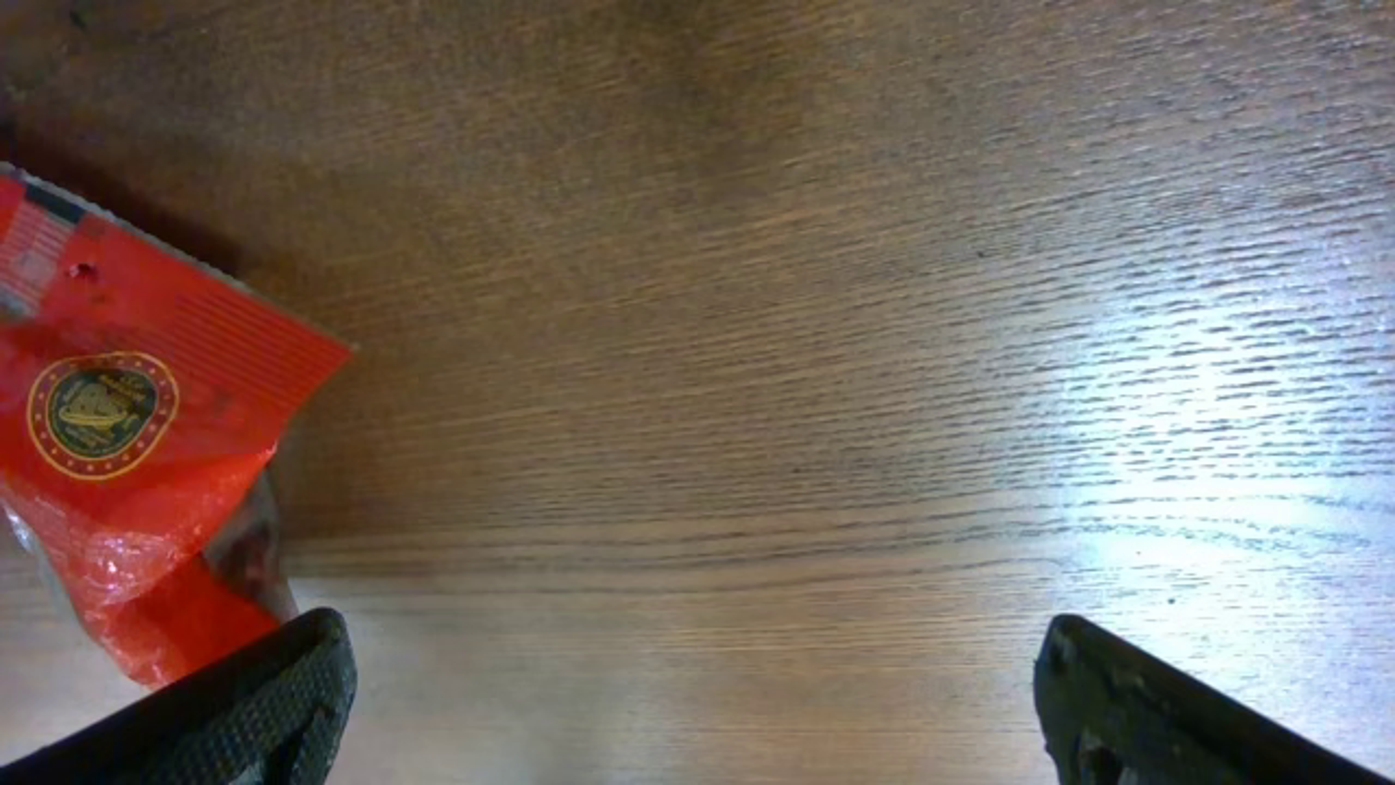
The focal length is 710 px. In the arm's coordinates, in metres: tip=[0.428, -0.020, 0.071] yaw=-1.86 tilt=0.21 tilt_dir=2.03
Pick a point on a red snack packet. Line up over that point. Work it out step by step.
Red snack packet: pixel (162, 371)
Where the gripper would land: (747, 358)
Offset right in the image ≈ -0.129 m
Offset up in the image ≈ -0.001 m
Image right, in the arm's axes = (cos(yaw), sin(yaw)) = (cos(-1.86), sin(-1.86)) = (-0.285, -0.958)
Image up, in the arm's axes = (-sin(yaw), cos(yaw)) = (0.958, -0.285)
Move = offset right × image right + offset up × image up = -0.129 × (-0.285, -0.958) + (-0.001) × (0.958, -0.285) = (0.036, 0.124) m
Goal = tip + move = (0.428, -0.020) + (0.036, 0.124) = (0.464, 0.104) m
Distance to move = √(0.036² + 0.124²) = 0.129 m
Lined up before moving (within 0.02 m)? 0.129 ≥ 0.02, so no
